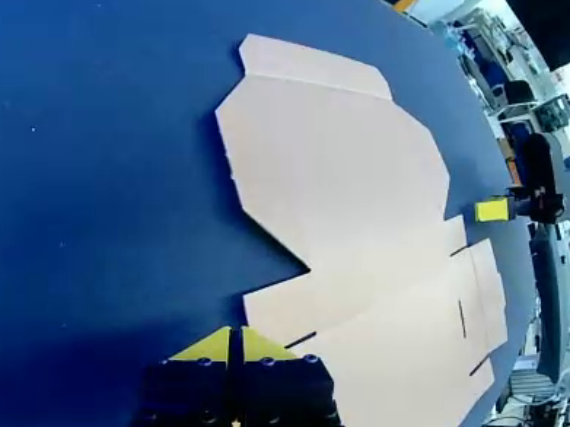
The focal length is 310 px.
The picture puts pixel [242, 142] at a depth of 18.2 cm.
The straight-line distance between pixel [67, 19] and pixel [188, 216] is 16.6 cm.
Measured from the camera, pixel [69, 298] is 10.7 cm away.
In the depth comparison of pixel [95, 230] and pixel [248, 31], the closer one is pixel [95, 230].
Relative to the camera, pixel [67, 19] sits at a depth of 13.9 cm.
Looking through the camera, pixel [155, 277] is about 13.2 cm away.
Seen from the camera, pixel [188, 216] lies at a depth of 15.1 cm.
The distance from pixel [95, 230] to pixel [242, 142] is 10.0 cm.
